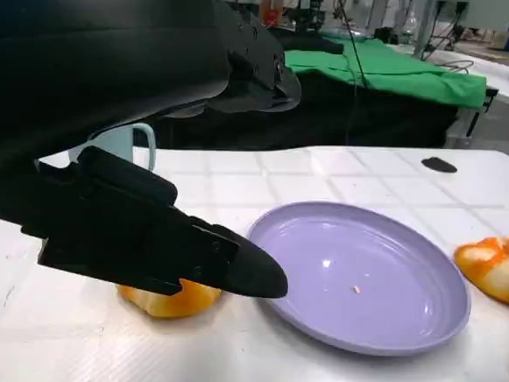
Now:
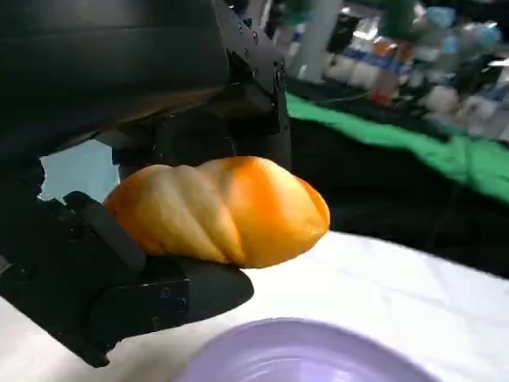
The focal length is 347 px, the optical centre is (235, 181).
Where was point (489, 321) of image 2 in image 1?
[390, 176]
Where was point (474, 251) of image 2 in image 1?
[377, 134]
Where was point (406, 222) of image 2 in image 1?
[327, 126]
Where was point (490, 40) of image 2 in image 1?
out of view
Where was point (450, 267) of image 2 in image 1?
[363, 150]
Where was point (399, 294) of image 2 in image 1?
[336, 177]
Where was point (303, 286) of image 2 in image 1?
[279, 190]
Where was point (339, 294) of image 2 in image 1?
[301, 188]
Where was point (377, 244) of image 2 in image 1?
[313, 149]
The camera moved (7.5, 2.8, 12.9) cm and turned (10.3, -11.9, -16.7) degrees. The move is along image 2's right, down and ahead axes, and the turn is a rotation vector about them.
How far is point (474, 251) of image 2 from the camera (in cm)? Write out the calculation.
Match in image 1: (377, 134)
Lens distortion: small
Without the rotation = (377, 134) rotated by (-10.3, 11.9, 16.7) degrees = (469, 254)
Disparity in x = 469 - 474 = -5 px, too small to triangulate
Depth by eye ≈ 64.6 cm
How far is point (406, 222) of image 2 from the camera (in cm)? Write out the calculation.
Match in image 1: (327, 126)
Lens distortion: small
Without the rotation = (327, 126) rotated by (-10.3, 11.9, 16.7) degrees = (412, 228)
Disparity in x = 412 - 406 = 6 px, too small to triangulate
Depth by eye ≈ 66.8 cm
